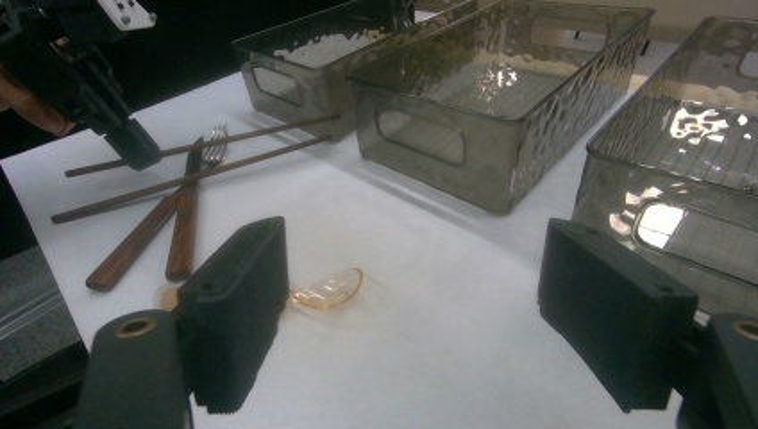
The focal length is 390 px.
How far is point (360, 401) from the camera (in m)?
0.192
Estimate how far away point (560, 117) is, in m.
0.279
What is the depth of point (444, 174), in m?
0.294
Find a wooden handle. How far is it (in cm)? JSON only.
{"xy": [106, 274], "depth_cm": 26.7}
